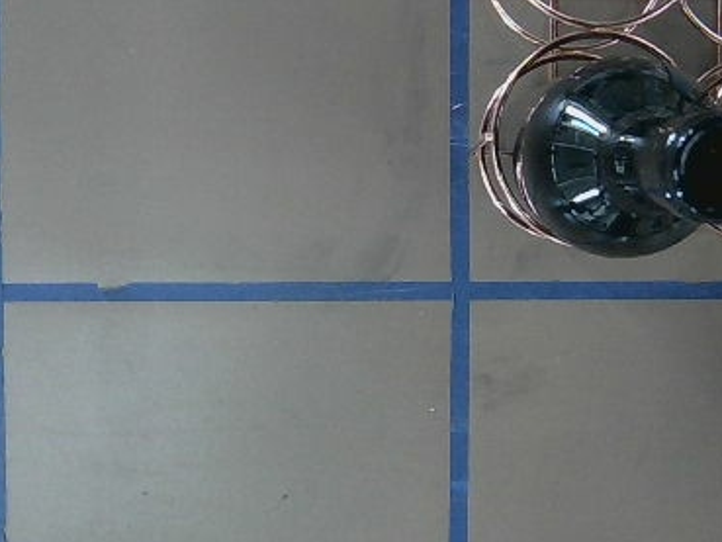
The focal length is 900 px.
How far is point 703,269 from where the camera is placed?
1.532 feet

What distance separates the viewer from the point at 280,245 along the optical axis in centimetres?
48.0

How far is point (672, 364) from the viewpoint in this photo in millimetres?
473

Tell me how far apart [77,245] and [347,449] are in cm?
17.8

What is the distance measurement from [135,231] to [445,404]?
0.611ft

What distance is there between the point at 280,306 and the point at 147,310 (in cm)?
7.0

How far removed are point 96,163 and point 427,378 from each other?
207 mm

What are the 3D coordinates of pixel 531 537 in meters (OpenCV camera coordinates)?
(0.091, 0.143, 0.487)

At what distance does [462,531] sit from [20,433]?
9.46 inches

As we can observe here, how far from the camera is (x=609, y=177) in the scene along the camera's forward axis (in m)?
0.283

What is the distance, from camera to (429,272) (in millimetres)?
476

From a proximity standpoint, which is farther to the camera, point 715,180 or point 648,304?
point 648,304

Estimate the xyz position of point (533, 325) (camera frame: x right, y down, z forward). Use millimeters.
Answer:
(91, 29, 476)

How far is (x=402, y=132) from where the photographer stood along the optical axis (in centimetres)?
47.0

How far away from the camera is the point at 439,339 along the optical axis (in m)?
0.479

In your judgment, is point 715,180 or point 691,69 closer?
point 715,180

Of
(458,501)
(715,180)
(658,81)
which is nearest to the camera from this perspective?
(715,180)

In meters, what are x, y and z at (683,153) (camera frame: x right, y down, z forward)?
(0.079, -0.029, 0.216)

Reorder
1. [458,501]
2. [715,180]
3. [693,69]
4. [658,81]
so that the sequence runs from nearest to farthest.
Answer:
[715,180] < [658,81] < [693,69] < [458,501]

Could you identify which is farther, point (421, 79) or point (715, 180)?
point (421, 79)

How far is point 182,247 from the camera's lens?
48.3cm

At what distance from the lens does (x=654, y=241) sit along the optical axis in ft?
1.018

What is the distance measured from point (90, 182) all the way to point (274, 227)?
9.8 cm
